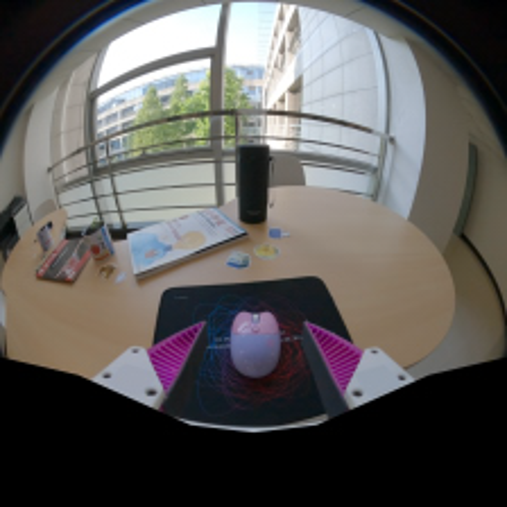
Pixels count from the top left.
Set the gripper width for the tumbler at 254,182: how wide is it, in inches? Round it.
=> 3 in.
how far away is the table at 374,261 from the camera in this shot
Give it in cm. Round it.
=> 42 cm.
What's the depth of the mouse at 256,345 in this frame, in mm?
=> 220 mm.
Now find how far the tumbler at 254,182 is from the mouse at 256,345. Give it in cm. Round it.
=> 38 cm.
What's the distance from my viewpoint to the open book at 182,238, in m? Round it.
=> 0.46 m.
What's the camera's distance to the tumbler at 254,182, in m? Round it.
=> 0.47 m.
